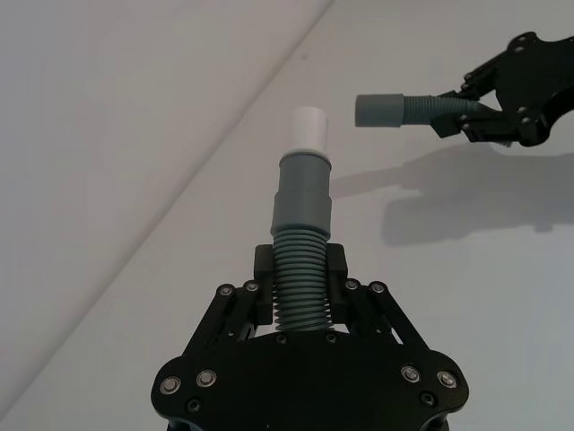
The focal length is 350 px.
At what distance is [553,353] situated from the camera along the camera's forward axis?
0.204m

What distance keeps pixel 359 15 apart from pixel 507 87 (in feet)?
1.128

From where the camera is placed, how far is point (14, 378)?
0.321m

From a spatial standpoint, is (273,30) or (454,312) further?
(273,30)

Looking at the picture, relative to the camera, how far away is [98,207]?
355mm

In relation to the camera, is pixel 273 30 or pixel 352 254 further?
pixel 273 30

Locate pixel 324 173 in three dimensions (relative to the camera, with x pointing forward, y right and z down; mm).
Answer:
(169, 18, -21)

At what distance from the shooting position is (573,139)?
0.274 metres

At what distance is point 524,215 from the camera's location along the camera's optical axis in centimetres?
25.6

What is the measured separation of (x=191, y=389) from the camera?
98mm

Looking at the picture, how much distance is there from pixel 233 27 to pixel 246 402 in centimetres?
42.9

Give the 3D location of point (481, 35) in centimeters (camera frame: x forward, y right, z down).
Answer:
(38.0, 21.2, -19.7)

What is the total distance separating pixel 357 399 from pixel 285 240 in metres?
0.076

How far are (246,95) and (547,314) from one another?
0.396m

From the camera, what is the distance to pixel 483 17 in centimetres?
39.3

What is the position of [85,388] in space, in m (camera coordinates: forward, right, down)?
(0.302, -0.173, 0.148)

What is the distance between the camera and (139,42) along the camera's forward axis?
1.108 ft

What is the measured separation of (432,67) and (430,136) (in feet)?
0.347

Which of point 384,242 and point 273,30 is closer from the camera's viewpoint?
point 384,242

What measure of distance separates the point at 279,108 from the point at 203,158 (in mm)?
116

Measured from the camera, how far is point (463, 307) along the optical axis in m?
0.240
